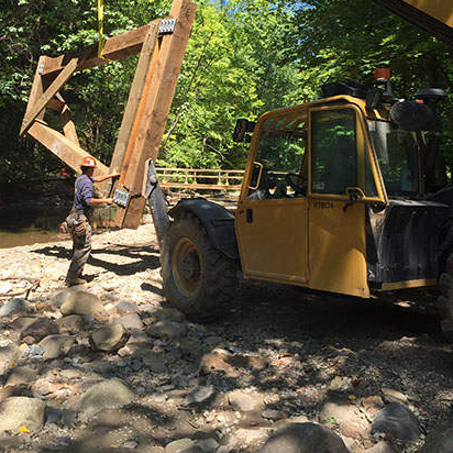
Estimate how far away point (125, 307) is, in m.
6.018
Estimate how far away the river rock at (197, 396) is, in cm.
384.2
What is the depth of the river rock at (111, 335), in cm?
469.9
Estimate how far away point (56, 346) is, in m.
4.738
